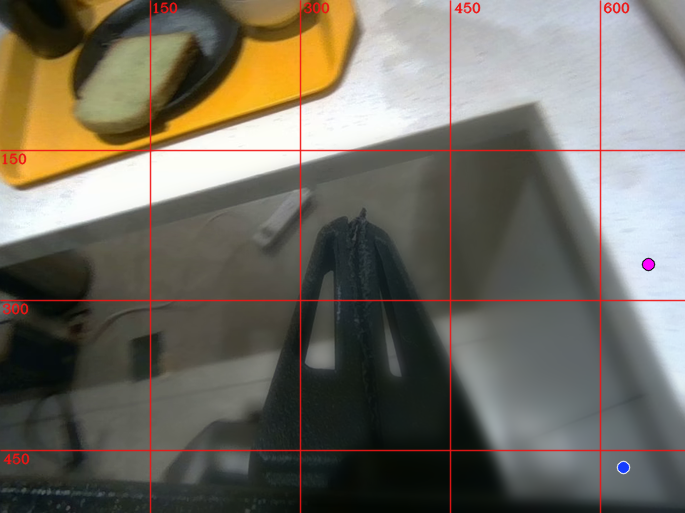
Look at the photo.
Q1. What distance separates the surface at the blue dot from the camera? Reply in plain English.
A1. Depth: 452 mm.

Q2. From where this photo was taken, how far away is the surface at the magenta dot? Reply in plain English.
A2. The camera is 316 mm from the surface at the magenta dot.

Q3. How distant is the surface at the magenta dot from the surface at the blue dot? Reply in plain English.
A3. I'd say 246 mm.

